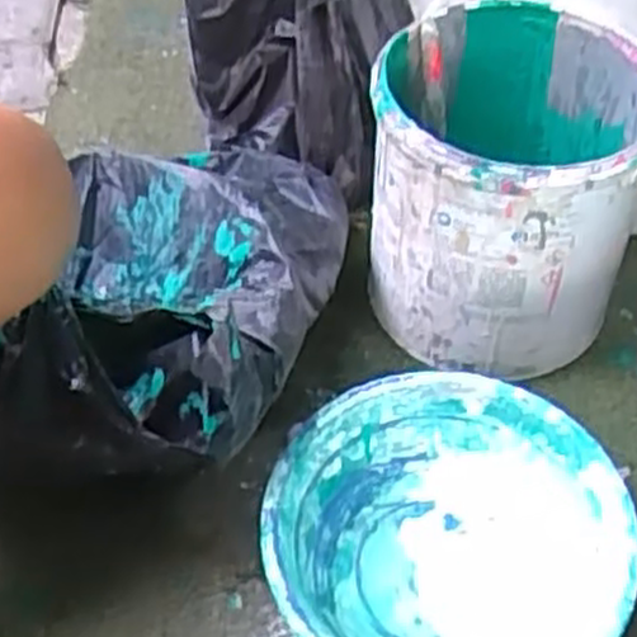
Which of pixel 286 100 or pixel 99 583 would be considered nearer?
pixel 99 583

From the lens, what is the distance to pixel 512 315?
2.055ft

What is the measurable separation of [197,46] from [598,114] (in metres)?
0.30

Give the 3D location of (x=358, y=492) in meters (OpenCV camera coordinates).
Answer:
(0.025, 0.109, 0.613)

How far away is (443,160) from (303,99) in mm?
225

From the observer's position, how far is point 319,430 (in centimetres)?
57.6

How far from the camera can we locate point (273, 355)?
0.53 metres

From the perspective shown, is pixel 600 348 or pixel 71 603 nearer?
pixel 71 603

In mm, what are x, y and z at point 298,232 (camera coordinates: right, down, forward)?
(-12, -54, 616)

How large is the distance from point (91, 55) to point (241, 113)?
28.0cm

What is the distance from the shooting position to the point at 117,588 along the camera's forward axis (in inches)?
23.15

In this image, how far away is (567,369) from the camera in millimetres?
696

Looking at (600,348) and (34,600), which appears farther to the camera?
(600,348)

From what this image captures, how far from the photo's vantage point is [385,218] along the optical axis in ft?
2.11

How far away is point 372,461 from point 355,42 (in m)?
0.30

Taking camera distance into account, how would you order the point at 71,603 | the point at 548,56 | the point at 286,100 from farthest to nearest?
1. the point at 286,100
2. the point at 548,56
3. the point at 71,603

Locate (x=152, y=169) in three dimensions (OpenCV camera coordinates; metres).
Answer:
(-0.111, -0.100, 0.652)

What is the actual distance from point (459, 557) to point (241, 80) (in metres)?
0.40

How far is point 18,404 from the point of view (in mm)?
524

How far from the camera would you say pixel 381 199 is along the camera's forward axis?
2.086 feet

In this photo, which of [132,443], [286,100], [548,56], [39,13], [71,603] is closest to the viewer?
[132,443]

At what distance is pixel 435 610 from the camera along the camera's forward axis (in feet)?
1.87

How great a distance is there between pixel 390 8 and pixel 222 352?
41.0cm
